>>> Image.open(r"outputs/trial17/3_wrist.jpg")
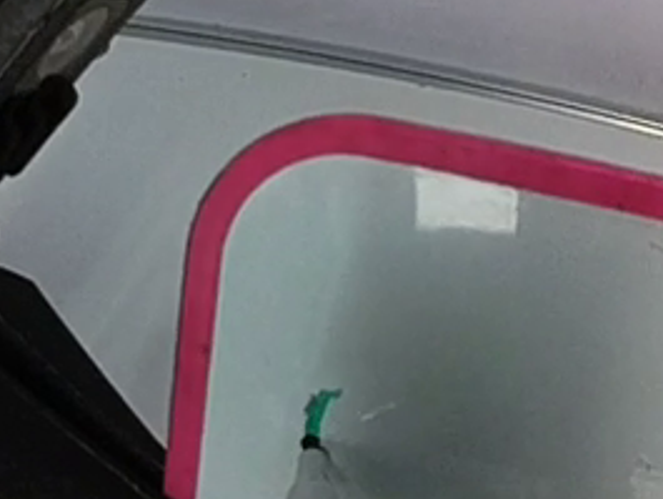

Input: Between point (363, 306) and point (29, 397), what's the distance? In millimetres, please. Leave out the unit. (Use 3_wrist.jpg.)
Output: 59
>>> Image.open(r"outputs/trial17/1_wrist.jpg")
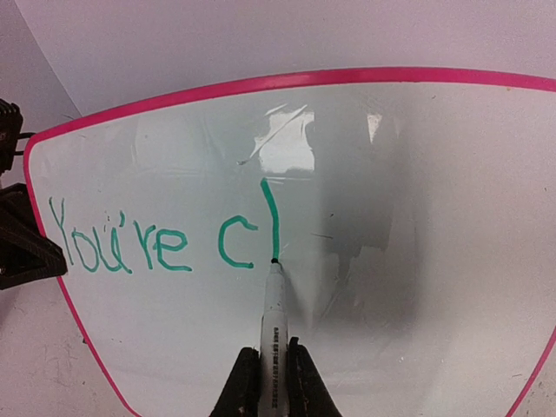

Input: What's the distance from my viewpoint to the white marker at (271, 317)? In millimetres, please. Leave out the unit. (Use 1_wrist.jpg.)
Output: 106
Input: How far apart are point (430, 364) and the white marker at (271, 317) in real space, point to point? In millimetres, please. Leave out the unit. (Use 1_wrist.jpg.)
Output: 108
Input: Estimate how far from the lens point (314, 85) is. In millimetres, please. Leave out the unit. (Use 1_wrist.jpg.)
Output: 108
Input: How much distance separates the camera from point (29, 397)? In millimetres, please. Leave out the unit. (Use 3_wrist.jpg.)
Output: 139
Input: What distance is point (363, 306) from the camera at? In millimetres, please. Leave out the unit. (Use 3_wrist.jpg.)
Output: 134
